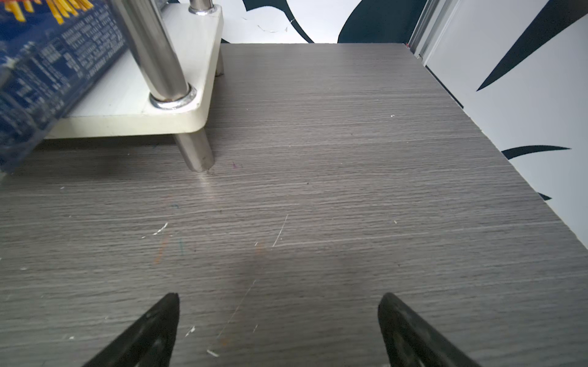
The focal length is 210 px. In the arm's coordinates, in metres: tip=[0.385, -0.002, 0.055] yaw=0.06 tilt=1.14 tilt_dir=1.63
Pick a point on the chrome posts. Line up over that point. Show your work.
Chrome posts: at (156, 47)
Where the gripper would land: (285, 317)
Gap right in the image ≈ -0.075 m
Gap up in the image ≈ 0.110 m
Image right, in the arm's axes = (cos(yaw), sin(yaw)) = (cos(0.06), sin(0.06)) = (0.998, 0.060)
Image up, in the arm's axes = (-sin(yaw), cos(yaw)) = (-0.060, 0.998)
Move = gap right × image right + gap up × image up = -0.075 × (0.998, 0.060) + 0.110 × (-0.060, 0.998) = (-0.081, 0.105) m
Goal = tip + move = (0.385, -0.002) + (-0.081, 0.105) = (0.304, 0.103) m
Distance to move = √((-0.081)² + 0.105²) = 0.133 m
Lined up to begin with (within 0.02 m)? 0.133 ≥ 0.02, so no
